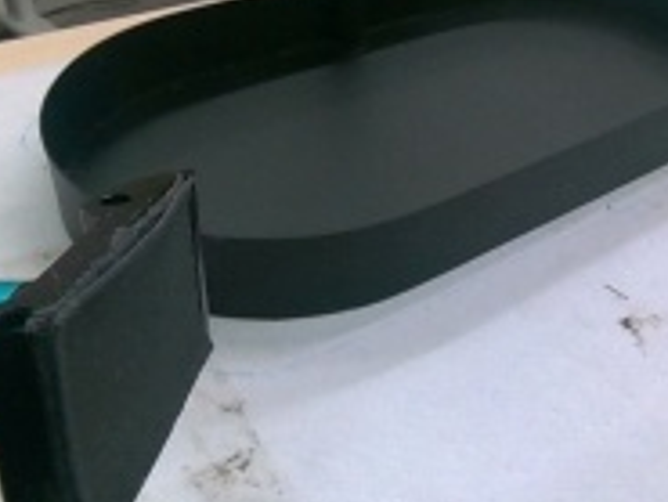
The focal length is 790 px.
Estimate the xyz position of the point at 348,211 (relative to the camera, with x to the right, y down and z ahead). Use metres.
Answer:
(0.006, -0.014, 0.268)

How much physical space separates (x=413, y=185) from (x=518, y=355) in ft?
0.27

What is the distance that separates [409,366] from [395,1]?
21.1cm

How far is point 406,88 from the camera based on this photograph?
33.3 centimetres

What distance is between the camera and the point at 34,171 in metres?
0.29

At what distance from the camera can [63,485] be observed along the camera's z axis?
0.07 m

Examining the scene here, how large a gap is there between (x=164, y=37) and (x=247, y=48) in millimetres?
38

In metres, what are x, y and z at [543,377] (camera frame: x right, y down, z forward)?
(0.058, 0.035, 0.212)

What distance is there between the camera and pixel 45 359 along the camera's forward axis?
71 mm

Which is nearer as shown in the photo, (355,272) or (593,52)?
(355,272)

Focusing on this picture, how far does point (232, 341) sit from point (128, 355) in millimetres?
139

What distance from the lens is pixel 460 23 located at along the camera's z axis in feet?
1.25

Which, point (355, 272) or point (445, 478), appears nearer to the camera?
point (445, 478)

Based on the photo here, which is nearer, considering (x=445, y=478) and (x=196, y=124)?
(x=445, y=478)

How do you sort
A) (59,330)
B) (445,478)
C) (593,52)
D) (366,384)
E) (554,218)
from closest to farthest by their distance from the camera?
(59,330), (445,478), (366,384), (554,218), (593,52)

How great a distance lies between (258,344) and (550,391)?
0.265 feet

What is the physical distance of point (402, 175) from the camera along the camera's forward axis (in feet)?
0.93

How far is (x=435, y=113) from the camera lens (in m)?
0.32

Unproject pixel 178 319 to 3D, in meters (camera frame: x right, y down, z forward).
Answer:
(-0.018, 0.008, 0.098)

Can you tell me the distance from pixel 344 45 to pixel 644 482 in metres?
0.24

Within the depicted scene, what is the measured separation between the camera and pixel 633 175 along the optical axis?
0.918 ft

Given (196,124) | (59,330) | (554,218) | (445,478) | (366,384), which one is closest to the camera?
(59,330)

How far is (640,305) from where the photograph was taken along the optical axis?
0.764 feet
